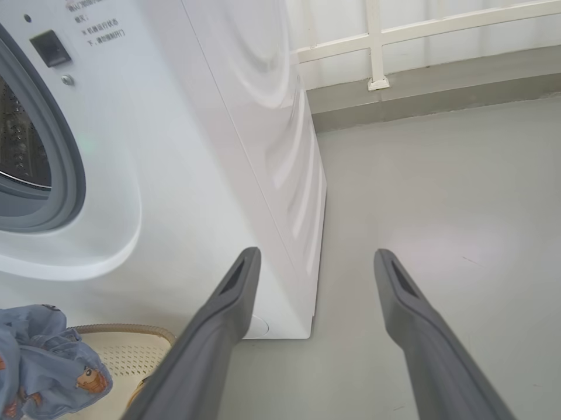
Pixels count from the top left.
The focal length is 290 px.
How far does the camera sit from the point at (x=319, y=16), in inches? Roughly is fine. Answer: 36 in
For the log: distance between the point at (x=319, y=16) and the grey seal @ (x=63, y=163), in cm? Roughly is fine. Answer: 92 cm
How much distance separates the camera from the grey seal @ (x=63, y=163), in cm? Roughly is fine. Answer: 29 cm
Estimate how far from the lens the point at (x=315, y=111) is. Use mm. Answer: 968 mm
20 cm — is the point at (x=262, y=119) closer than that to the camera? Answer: no
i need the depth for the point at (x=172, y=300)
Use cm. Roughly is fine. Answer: 42 cm
